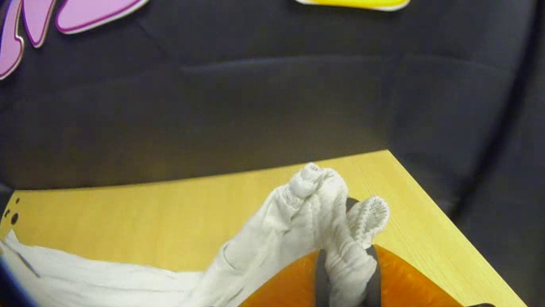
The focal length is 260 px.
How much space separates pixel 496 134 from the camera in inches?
14.70

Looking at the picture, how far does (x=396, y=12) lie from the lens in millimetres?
249

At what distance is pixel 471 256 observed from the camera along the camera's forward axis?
22.9 centimetres

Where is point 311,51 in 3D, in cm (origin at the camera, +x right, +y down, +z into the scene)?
(4.3, -14.4, 29.1)

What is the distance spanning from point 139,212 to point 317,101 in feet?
1.136

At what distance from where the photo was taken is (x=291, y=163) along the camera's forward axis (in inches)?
17.64

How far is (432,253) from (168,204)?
39.4cm

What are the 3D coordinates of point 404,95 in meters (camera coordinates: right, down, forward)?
(0.208, -0.106, 0.356)

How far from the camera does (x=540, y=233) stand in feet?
0.924

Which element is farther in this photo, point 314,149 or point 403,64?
point 314,149

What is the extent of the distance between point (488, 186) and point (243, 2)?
59.9 centimetres

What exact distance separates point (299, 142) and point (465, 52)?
326 mm

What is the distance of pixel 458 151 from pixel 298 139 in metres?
0.357

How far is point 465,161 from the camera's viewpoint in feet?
1.473

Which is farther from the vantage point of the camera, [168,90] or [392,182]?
[392,182]

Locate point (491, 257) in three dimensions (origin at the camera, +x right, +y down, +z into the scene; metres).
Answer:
(0.494, 0.306, 0.393)

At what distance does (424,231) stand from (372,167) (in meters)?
0.164

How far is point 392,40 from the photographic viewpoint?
0.920 feet

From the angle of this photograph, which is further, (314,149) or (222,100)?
(314,149)

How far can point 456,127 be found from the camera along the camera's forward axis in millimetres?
409

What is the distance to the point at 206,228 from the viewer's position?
0.348 m
